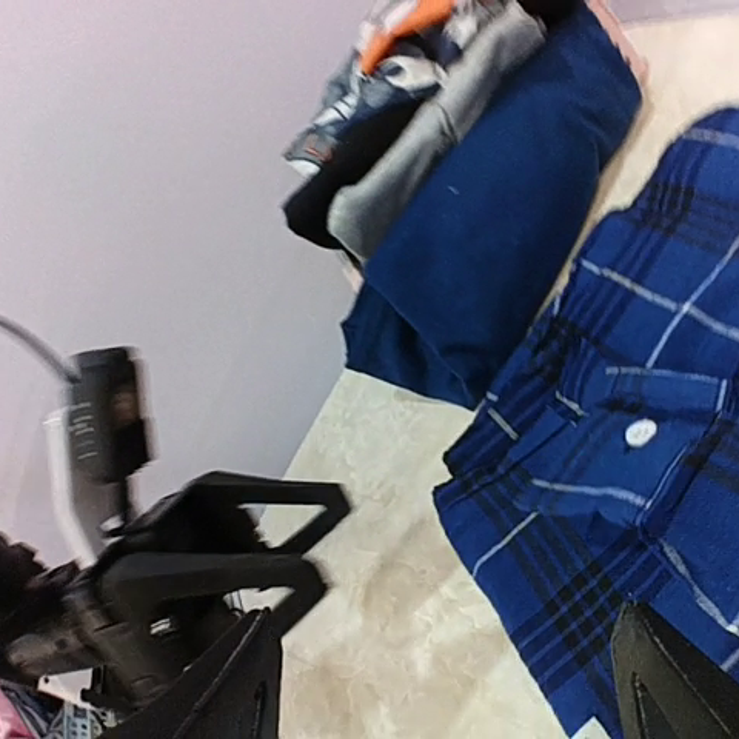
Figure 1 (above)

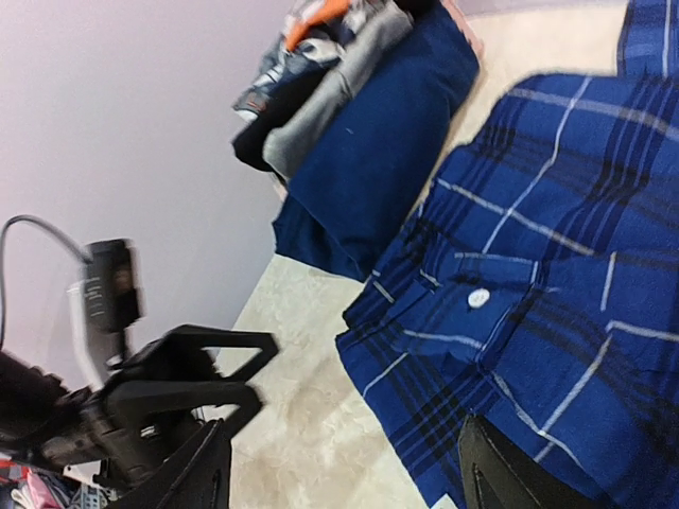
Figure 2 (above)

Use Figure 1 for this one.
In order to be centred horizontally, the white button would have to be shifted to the left.
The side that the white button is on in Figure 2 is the right.
